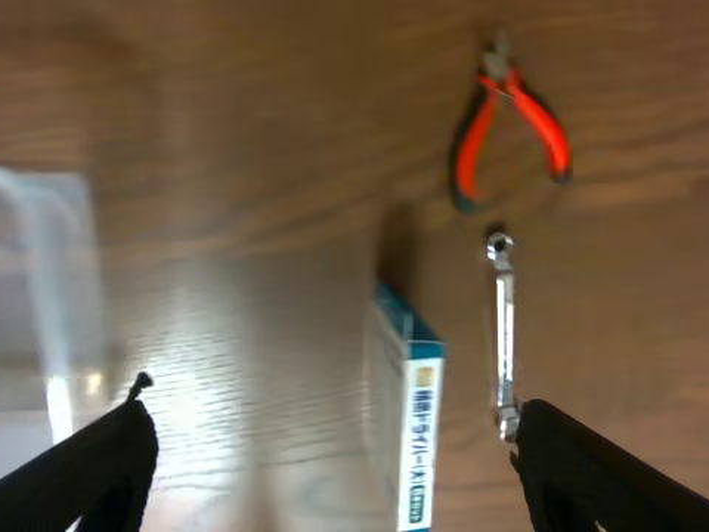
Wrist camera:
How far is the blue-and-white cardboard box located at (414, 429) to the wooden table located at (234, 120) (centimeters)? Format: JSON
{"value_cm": 20.8}

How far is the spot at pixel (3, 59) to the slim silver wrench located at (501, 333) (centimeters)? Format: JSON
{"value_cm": 35.0}

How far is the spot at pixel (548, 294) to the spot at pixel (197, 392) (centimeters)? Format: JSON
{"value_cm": 25.9}

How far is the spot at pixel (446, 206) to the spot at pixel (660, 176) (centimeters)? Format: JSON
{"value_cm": 15.8}

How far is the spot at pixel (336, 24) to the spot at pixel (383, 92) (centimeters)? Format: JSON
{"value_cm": 4.8}

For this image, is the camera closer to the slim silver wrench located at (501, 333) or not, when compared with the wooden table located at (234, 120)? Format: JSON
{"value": false}

